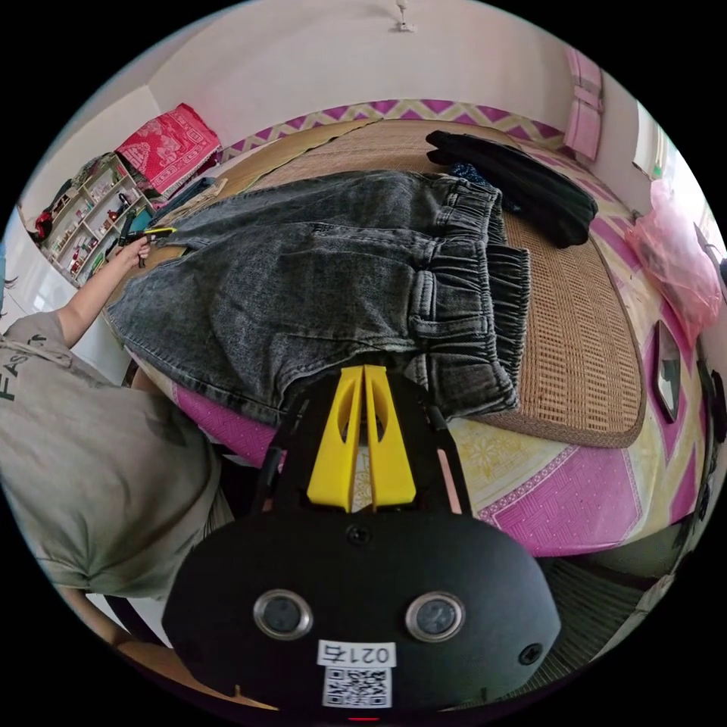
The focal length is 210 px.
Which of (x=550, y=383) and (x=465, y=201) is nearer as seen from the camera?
(x=550, y=383)

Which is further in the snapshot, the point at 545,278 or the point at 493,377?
the point at 545,278

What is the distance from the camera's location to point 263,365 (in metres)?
0.290

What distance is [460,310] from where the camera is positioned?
235 millimetres

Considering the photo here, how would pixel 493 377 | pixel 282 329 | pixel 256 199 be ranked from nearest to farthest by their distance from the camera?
pixel 493 377, pixel 282 329, pixel 256 199

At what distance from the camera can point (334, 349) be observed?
27.8 centimetres

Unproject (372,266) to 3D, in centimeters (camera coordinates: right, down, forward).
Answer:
(0.8, -14.2, 27.7)

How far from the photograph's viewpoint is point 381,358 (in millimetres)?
264

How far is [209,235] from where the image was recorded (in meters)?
0.534

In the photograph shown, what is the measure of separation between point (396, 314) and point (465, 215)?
0.911ft

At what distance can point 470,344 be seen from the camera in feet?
0.735

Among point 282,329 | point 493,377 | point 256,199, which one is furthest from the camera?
point 256,199

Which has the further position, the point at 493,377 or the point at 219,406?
the point at 219,406

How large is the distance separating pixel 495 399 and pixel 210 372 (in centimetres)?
42.1

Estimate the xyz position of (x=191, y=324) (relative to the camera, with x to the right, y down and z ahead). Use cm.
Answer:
(-37.8, -9.8, 37.0)

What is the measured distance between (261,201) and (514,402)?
85.6cm

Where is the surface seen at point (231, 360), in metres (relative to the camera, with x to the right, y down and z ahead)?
(-0.215, -0.015, 0.303)

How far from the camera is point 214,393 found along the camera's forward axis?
30.1 cm

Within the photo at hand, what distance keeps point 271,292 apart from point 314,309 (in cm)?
9.9

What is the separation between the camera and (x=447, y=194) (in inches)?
14.06

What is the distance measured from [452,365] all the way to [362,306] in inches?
5.33

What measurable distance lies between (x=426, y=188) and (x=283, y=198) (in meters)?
0.422

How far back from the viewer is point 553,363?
251 millimetres
